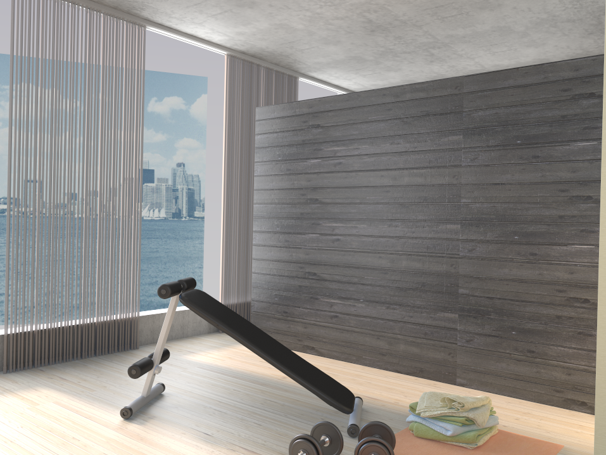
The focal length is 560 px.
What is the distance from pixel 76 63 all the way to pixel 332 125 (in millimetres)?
2031

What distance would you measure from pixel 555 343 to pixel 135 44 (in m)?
3.88

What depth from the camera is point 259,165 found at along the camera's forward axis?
16.7 ft

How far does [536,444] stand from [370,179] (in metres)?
2.19

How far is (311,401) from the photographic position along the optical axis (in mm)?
3480

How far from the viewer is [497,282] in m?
3.73

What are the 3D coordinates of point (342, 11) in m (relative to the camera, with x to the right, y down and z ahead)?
(0.31, -1.69, 4.39)

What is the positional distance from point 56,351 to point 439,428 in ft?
9.48

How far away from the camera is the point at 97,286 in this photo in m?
4.47

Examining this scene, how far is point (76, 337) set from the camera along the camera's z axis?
14.1 feet

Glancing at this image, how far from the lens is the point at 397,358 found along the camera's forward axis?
4189 mm

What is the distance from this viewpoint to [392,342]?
4.22 meters

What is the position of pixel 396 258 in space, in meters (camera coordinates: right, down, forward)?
(0.70, 0.23, 4.20)

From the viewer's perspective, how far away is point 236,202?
561cm

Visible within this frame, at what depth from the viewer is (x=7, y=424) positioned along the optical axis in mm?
2968

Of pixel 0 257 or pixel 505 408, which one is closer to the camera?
pixel 505 408

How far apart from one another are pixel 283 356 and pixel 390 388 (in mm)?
1006

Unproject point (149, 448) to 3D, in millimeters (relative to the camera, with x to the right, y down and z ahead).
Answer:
(-737, 1064, 2700)

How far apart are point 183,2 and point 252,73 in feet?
4.95

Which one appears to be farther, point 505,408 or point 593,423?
point 505,408

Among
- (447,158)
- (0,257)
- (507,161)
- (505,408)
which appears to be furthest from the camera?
(0,257)

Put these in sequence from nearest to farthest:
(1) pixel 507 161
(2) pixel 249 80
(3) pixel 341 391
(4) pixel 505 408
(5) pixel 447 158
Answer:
1. (3) pixel 341 391
2. (4) pixel 505 408
3. (1) pixel 507 161
4. (5) pixel 447 158
5. (2) pixel 249 80

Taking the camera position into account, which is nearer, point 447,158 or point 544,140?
point 544,140
